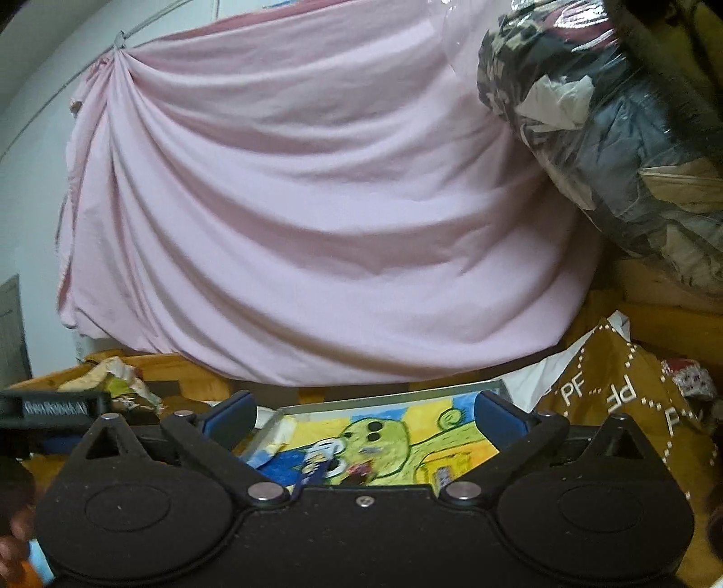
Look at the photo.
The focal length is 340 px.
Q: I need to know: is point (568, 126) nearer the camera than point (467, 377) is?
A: Yep
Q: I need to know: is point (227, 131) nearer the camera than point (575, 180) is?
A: Nope
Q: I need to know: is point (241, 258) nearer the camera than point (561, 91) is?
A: Nope
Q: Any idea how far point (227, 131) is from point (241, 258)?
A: 275 mm
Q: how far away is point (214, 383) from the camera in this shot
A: 582 mm
